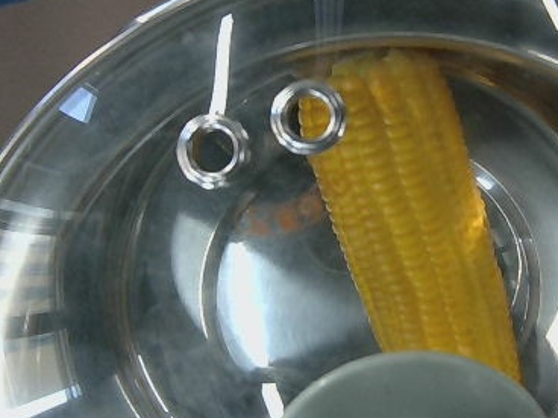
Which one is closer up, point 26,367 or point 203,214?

point 26,367

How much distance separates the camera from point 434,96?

approximately 21.2 centimetres

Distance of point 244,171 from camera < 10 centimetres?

nope

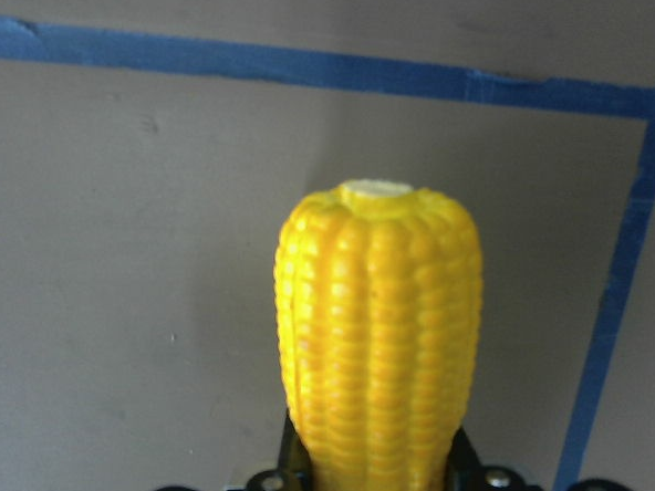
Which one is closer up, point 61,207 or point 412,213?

point 412,213

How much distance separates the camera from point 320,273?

approximately 10.9 centimetres

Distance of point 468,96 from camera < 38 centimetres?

yep

